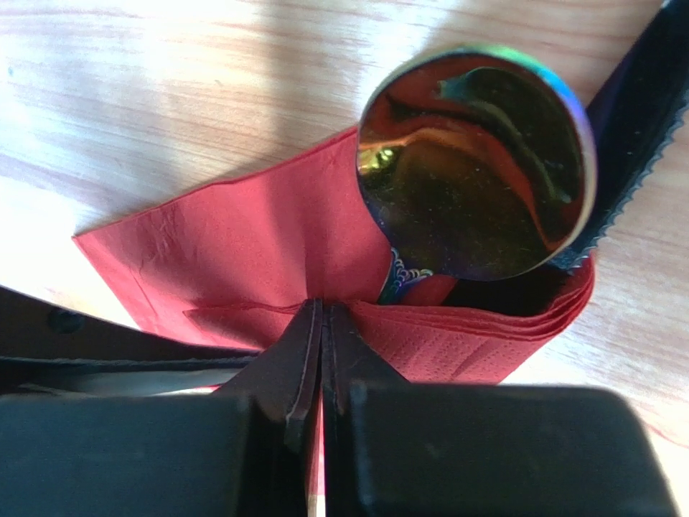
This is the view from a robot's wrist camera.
[INFO] farther from lens, the spot at pixel (41, 54) or the spoon located at (479, 161): the spot at pixel (41, 54)
[INFO] direct distance the spot at pixel (68, 344)–the spoon located at (479, 161): 11.5 centimeters
[INFO] the spot at pixel (509, 140) camera depth: 8.7 centimeters
